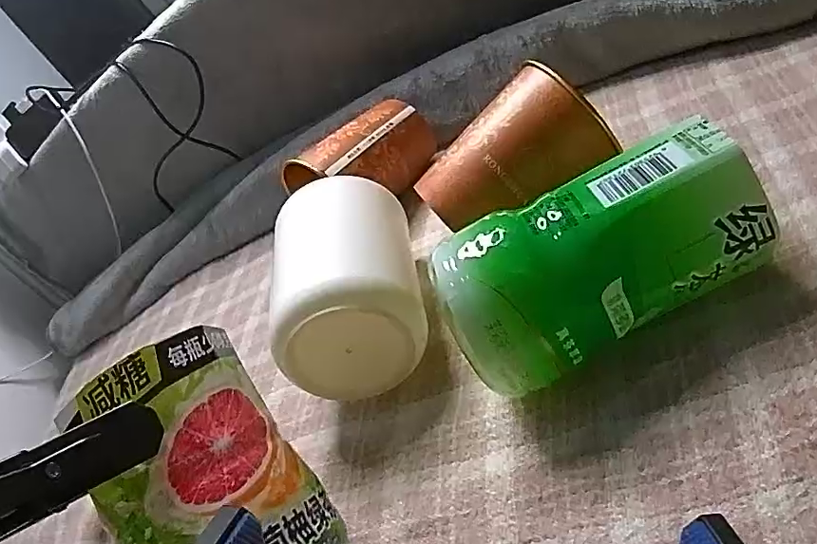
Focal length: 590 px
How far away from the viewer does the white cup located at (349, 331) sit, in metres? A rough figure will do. I'd say 0.23 metres.
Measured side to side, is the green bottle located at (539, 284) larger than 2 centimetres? yes
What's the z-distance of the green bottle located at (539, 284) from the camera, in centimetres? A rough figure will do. Its depth is about 18 centimetres.
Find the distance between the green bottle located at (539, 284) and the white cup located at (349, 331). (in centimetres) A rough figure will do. roughly 9 centimetres
